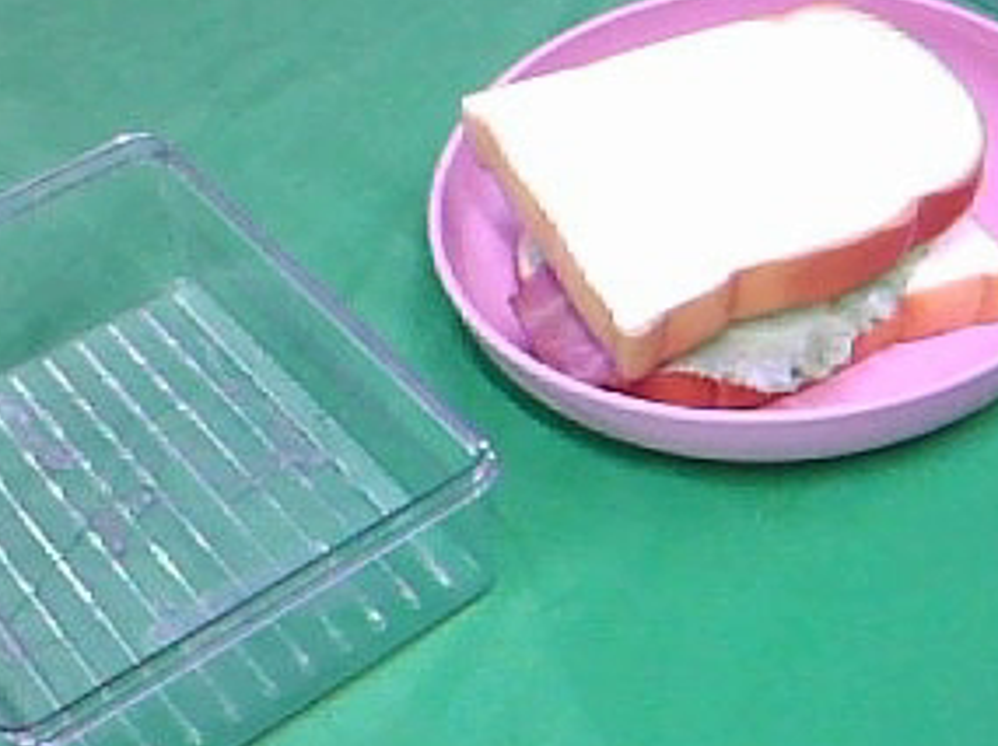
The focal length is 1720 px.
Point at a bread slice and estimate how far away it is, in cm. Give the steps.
Location: (705, 180)
Endpoints: (540, 243), (951, 71)
Span in pixels = √((951 − 540)² + (243 − 71)²) = 446 px
True span ≈ 13.4 cm
Distance = focal length × true span / span in pixels = 1720 × 13.4 / 446 = 51.7 cm
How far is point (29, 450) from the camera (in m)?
0.51
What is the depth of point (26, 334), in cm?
53.3
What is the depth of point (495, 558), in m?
0.47
